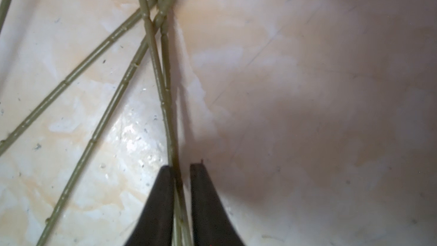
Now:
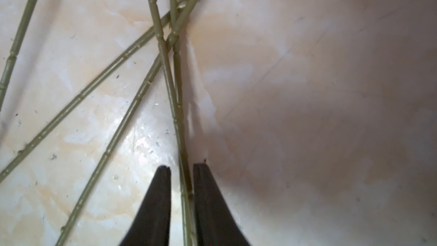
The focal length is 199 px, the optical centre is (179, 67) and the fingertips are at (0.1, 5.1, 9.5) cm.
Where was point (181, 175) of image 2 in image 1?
[169, 162]
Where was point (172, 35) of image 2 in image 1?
[159, 15]
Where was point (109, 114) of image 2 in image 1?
[95, 101]
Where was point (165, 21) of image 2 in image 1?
[153, 3]
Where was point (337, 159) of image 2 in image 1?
[328, 141]
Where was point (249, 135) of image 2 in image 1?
[238, 119]
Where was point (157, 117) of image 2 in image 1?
[145, 103]
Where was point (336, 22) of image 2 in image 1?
[326, 2]
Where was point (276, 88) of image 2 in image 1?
[266, 70]
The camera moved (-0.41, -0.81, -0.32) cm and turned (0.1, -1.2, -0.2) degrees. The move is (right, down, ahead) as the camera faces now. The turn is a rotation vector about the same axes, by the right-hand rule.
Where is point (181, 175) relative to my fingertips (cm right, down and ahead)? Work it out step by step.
Same point in image 1: (169, 162)
Lens distortion: small, but non-square pixels can throw off triangulation
Depth by eye ~ 10.7 cm
Right of the camera ~ 0.1 cm
Down from the camera ~ 5.4 cm
From the fingertips = (right, down, depth) - fingertips = (0.1, 5.4, 10.7) - (0.1, 5.1, 9.5) = (0.0, 0.3, 1.2) cm
Between the fingers? maybe
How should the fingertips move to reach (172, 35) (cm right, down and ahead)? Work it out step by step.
Same point in image 1: (159, 15)
Lens distortion: small, but non-square pixels can throw off triangulation
Depth by eye ~ 10.5 cm
Right of the camera = (x - centre x) * depth / focal length = (172 - 179) * 10.5 / 199 = -0.4 cm
Down from the camera = (y - centre y) * depth / focal length = (35 - 67) * 10.5 / 199 = -1.7 cm
From the fingertips = (right, down, depth) - fingertips = (-0.4, -1.7, 10.5) - (0.1, 5.1, 9.5) = (-0.5, -6.8, 1.0) cm
Between the fingers? no
